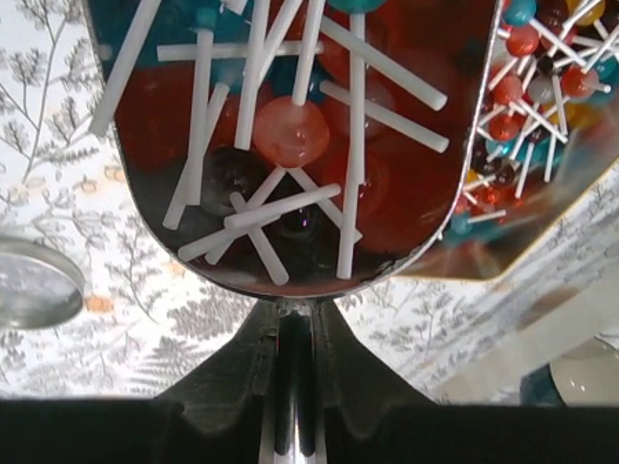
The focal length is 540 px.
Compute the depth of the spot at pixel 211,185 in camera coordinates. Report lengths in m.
0.110
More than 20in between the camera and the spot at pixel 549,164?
No.
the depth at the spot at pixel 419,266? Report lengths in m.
0.326
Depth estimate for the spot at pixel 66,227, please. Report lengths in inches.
11.8
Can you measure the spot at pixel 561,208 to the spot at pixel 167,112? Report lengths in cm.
23.2
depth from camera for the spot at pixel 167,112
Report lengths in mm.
104
